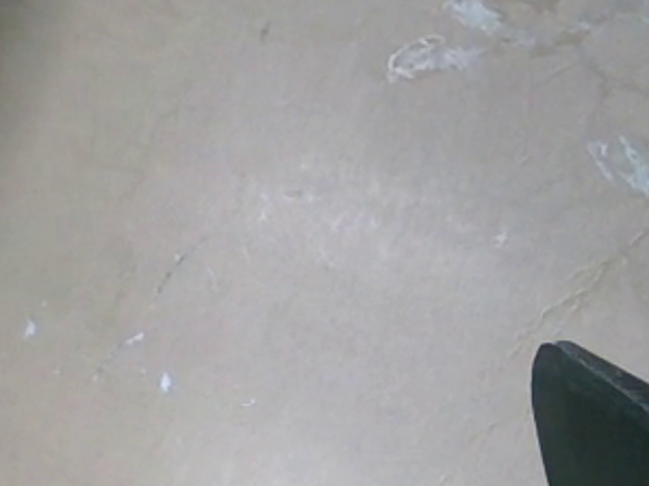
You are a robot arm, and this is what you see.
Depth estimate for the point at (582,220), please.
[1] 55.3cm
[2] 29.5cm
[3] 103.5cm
2

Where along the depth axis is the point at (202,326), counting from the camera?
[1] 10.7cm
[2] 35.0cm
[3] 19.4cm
2

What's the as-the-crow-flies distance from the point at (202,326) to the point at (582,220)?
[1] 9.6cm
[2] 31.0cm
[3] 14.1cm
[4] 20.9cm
3

